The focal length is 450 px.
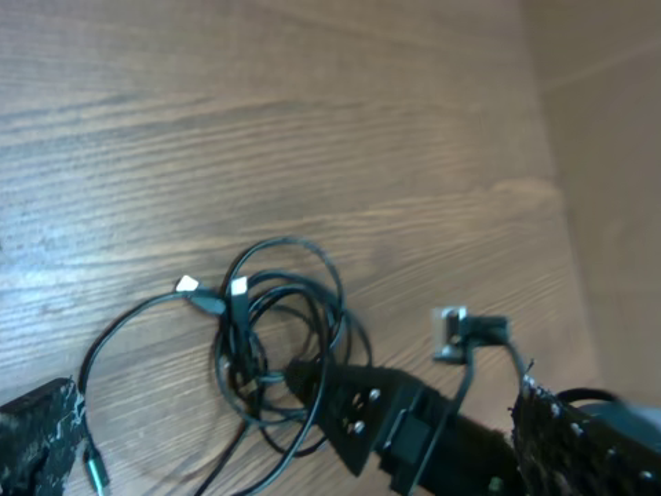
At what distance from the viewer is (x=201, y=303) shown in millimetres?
346

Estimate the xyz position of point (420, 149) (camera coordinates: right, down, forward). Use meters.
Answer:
(0.115, -0.126, 0.581)

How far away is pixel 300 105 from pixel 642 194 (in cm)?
63.7

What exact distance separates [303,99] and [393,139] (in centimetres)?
13.7

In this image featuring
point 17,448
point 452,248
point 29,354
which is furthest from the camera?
point 452,248

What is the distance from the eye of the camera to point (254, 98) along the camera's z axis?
1.371 ft

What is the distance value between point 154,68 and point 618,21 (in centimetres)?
76.4

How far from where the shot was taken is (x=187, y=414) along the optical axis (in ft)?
1.103

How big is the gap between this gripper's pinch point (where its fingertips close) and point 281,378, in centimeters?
30.4

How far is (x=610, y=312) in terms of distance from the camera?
32.92 inches

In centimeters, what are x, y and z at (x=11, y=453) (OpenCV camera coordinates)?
(-5.2, 3.4, 7.0)

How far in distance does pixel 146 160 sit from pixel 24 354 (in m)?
0.162

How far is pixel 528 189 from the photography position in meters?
0.766

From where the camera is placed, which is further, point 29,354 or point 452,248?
point 452,248

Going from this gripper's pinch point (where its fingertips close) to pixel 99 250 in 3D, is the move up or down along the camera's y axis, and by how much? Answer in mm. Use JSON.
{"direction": "up", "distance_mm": 32}

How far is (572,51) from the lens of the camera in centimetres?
80.7

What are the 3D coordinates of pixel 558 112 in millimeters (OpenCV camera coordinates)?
(415, -248, 838)

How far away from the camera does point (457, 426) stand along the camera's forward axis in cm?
29.0

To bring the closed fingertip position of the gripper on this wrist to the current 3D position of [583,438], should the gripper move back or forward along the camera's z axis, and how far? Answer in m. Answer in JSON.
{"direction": "back", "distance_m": 0.019}

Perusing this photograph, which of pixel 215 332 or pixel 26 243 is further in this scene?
pixel 215 332

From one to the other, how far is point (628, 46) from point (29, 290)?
0.899m

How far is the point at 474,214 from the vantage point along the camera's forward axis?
645 millimetres

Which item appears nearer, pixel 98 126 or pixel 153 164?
pixel 98 126

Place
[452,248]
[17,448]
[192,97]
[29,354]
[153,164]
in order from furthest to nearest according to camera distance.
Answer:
1. [452,248]
2. [192,97]
3. [153,164]
4. [29,354]
5. [17,448]

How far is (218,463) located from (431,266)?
337 mm

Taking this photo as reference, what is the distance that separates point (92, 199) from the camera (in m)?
0.311

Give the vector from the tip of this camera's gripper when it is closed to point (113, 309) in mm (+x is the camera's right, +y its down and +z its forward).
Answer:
(-149, 10, 216)
